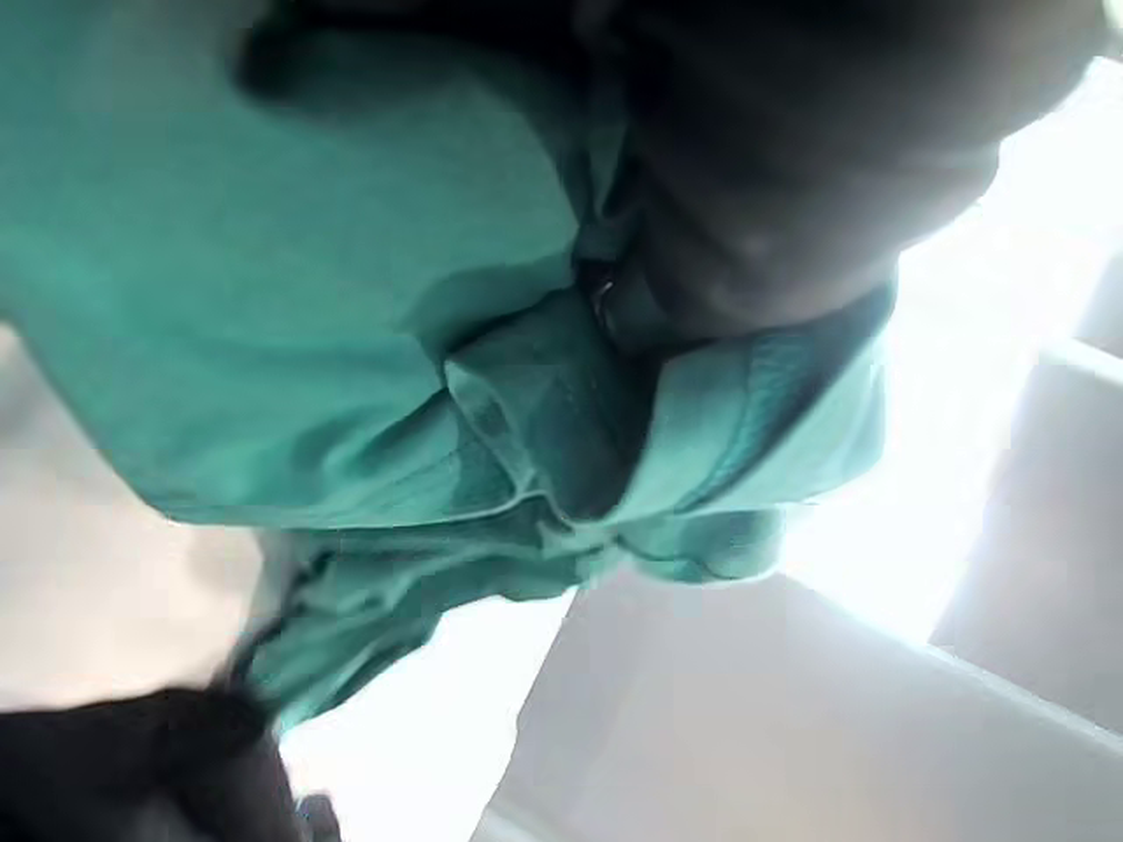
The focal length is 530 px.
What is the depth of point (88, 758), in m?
0.126
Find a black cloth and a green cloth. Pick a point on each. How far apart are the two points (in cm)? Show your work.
Black cloth: pixel (172, 763), depth ≈ 13.5 cm
Green cloth: pixel (306, 311), depth ≈ 7.3 cm
Difference across the image ≈ 12.2 cm
Depth difference = 13.5 − 7.3 = 6.2 cm
Total distance = √(difference across the image² + depth difference²) = √(12.2² + 6.2²) = 13.7 cm
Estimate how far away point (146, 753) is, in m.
0.136
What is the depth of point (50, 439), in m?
0.130
